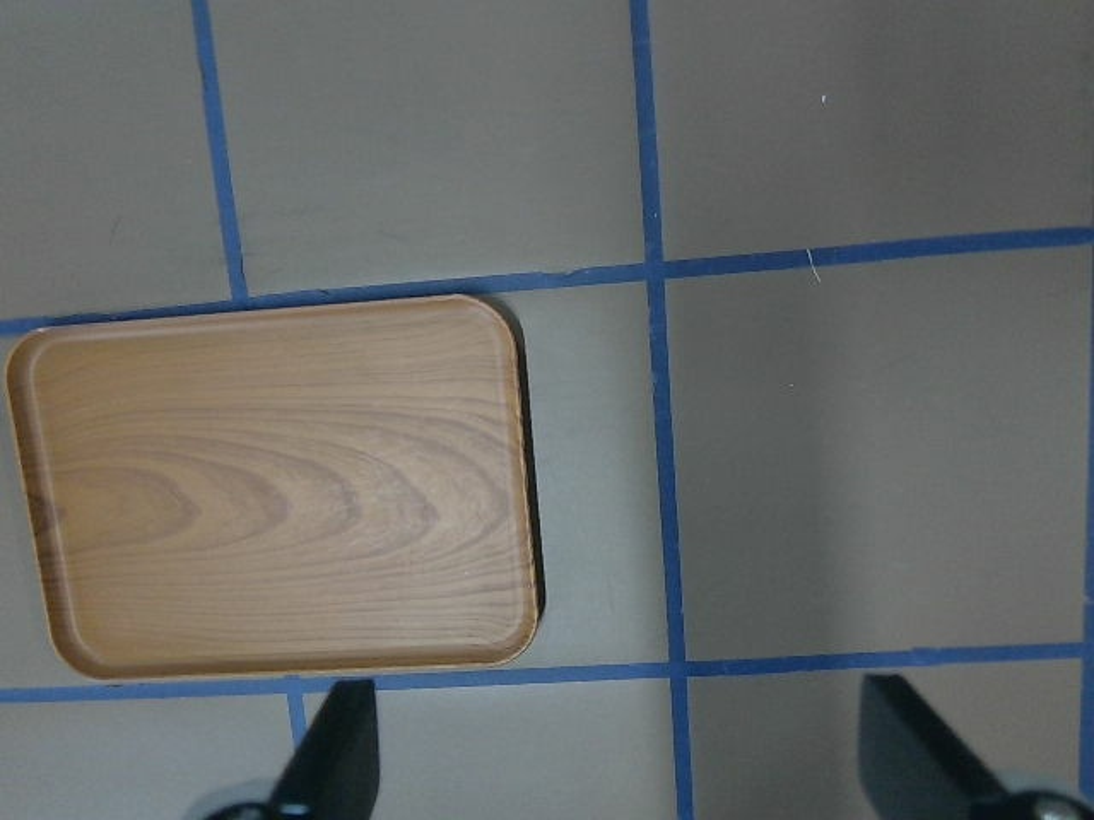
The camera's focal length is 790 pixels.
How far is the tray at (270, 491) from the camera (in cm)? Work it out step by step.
Real span ≈ 31.4 cm
Edge pixels: (29, 514), (527, 475)
Apparent span = √((527 - 29)² + (514 - 475)²) = 500 px
Distance from the camera = focal length · real span / apparent span = 790 · 31.4 / 500 = 49.6 cm
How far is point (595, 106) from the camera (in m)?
0.44
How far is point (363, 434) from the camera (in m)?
0.47
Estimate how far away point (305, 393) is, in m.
0.47
